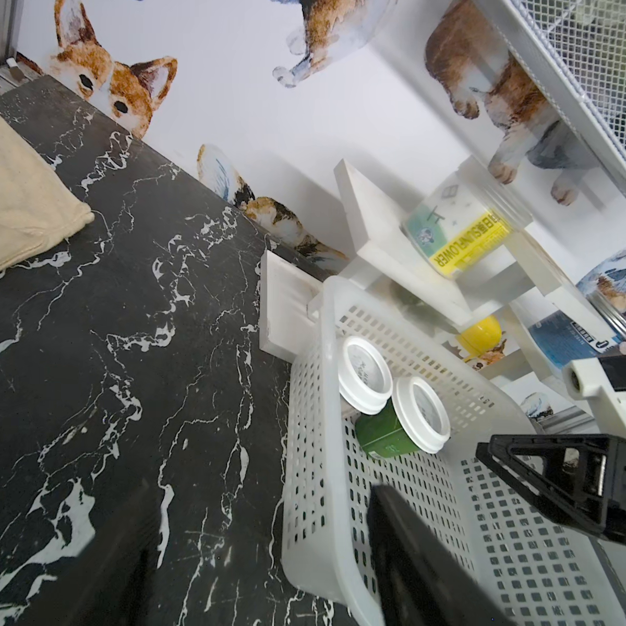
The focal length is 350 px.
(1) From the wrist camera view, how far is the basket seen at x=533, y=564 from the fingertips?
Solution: ~17.2 in
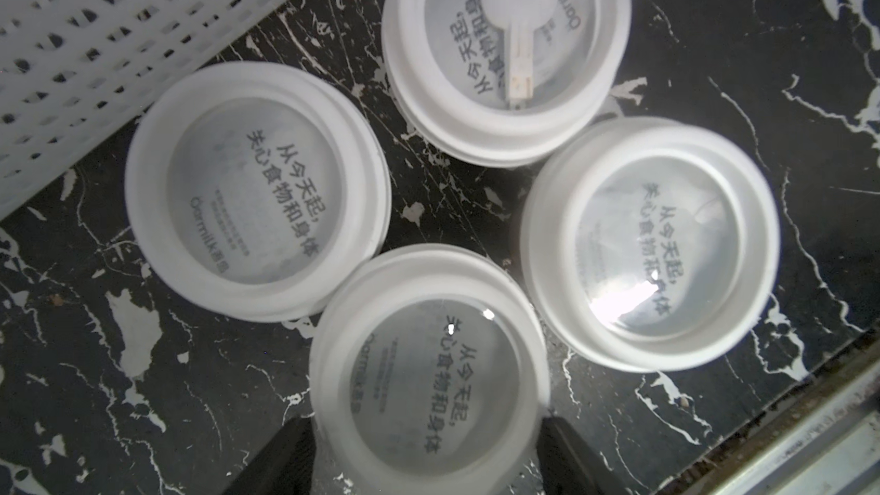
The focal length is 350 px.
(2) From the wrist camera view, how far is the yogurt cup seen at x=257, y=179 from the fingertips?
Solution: ~3.4 in
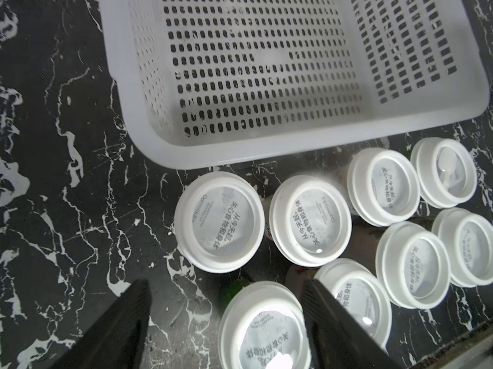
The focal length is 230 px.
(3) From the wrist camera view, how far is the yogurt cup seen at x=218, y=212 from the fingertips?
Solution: ~3.3 in
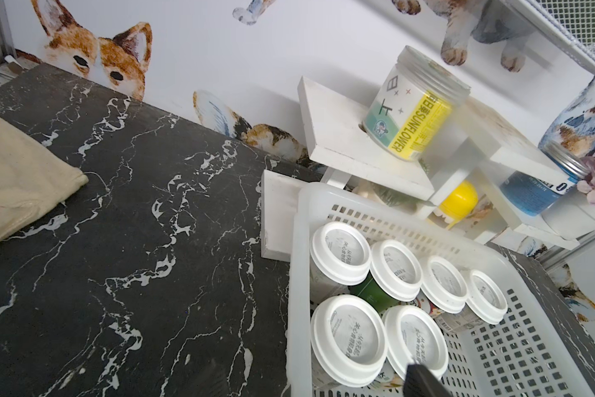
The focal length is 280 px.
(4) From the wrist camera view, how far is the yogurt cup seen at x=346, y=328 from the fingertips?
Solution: ~6.1 in
